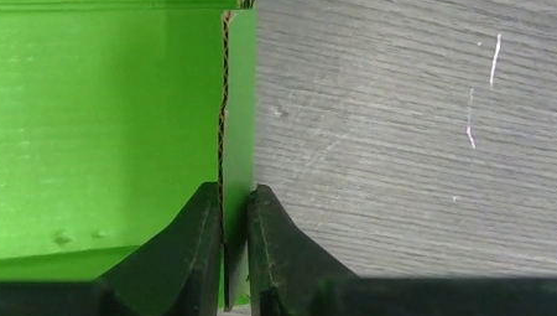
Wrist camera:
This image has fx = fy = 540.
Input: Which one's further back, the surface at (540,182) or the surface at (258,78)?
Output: the surface at (540,182)
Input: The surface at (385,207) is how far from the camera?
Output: 18.7 centimetres
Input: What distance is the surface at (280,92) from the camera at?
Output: 16.9 centimetres
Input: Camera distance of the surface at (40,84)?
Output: 15.0 centimetres
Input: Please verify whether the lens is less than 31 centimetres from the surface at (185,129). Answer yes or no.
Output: yes
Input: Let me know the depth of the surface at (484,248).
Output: 19.9 centimetres
